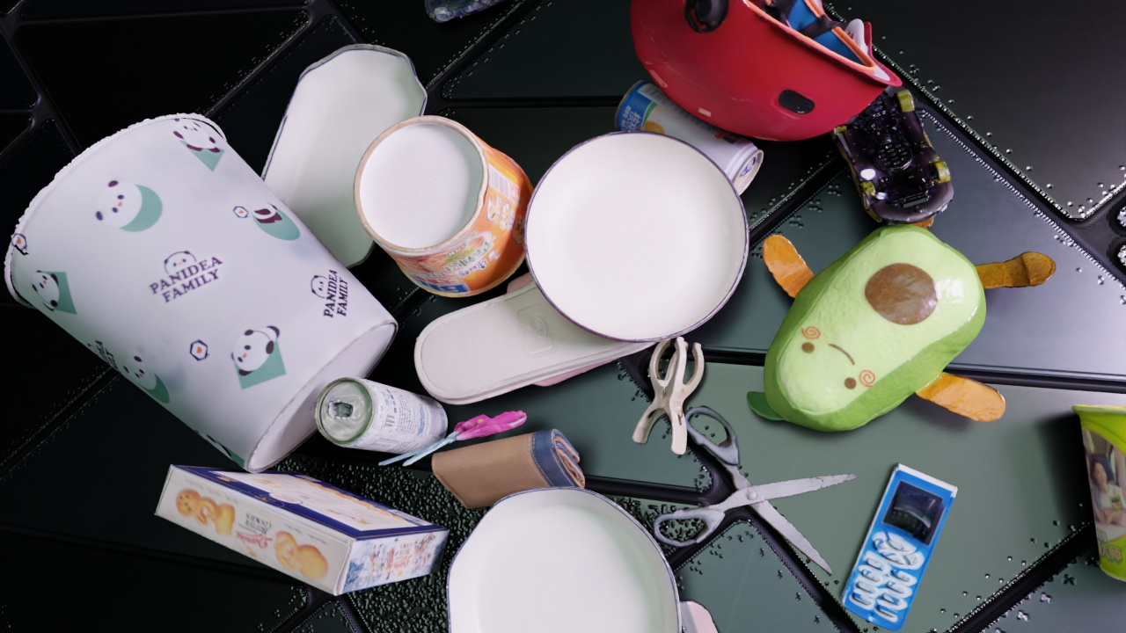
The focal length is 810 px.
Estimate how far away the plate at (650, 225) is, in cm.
70.4
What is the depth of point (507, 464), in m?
0.695
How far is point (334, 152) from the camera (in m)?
0.838
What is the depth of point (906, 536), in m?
0.630
